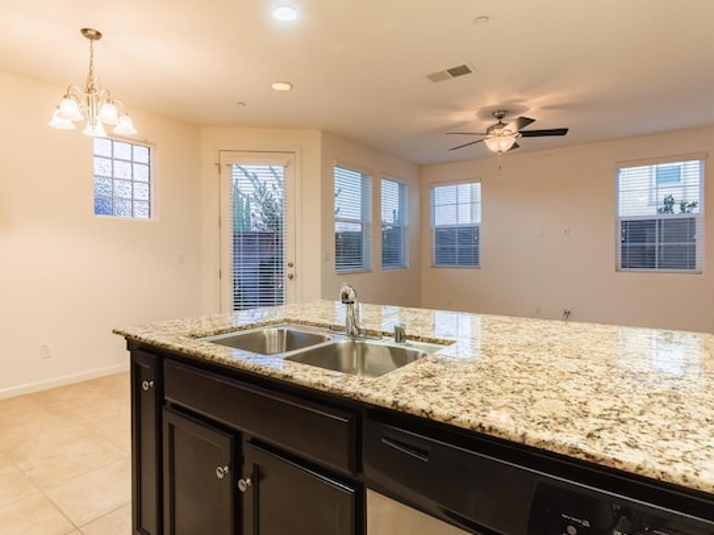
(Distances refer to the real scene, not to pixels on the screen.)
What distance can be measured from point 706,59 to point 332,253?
3782mm

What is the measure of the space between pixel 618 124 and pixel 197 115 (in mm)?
4744

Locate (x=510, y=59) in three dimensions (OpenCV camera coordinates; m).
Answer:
(1.17, -1.59, 3.25)

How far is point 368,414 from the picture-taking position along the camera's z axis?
913 millimetres

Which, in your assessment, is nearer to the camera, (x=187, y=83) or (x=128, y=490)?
(x=128, y=490)

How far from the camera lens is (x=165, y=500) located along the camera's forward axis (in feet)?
4.69

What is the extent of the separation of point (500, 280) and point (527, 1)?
181 inches

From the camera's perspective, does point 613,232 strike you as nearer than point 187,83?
No

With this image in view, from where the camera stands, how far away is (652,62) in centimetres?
338

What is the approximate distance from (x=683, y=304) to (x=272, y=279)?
5.05m

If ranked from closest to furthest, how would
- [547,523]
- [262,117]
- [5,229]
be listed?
[547,523], [5,229], [262,117]

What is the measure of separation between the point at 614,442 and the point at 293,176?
4578 millimetres

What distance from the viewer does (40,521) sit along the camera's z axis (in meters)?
1.81

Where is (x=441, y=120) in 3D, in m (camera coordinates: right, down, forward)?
(0.93, -1.65, 4.71)

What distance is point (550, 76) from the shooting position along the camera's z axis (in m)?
3.59

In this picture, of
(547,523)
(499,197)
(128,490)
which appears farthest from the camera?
(499,197)

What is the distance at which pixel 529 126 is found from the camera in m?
5.11

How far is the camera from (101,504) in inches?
76.8

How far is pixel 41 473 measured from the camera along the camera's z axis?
2.18m

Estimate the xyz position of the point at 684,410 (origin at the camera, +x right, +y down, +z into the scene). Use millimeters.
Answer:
(611, 269, 813)

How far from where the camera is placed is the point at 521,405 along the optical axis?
0.83m

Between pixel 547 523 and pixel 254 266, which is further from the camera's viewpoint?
pixel 254 266

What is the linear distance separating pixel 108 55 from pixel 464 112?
3324mm
